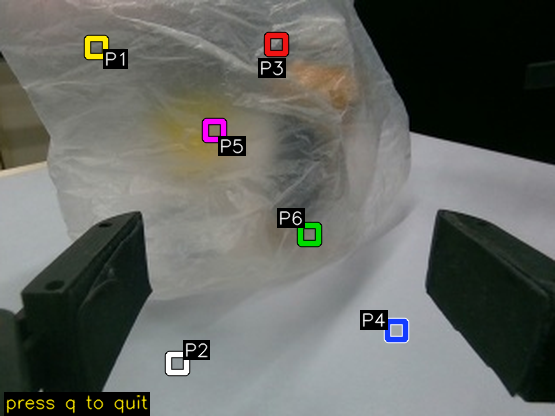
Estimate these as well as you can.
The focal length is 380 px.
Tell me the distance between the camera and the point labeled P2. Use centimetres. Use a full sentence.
Looking through the camera, the point labeled P2 is about 19.6 cm away.

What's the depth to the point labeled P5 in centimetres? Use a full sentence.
Looking through the camera, the point labeled P5 is about 19.6 cm away.

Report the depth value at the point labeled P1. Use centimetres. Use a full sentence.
From the look of it, the point labeled P1 is 17.2 cm from the camera.

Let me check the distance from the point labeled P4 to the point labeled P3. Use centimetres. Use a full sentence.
The direct distance between the point labeled P4 and the point labeled P3 works out to 18.2 cm.

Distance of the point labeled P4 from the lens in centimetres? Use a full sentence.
From the look of it, the point labeled P4 is 23.2 cm from the camera.

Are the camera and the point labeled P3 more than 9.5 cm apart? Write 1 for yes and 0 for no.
1

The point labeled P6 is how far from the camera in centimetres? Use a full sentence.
The point labeled P6 has a depth from the camera of 23.4 cm.

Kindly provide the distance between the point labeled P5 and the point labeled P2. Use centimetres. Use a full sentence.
The real-world distance between the point labeled P5 and the point labeled P2 is approximately 12.4 cm.

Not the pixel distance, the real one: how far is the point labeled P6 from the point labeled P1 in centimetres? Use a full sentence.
Between the point labeled P6 and the point labeled P1, the distance is 15.3 cm.

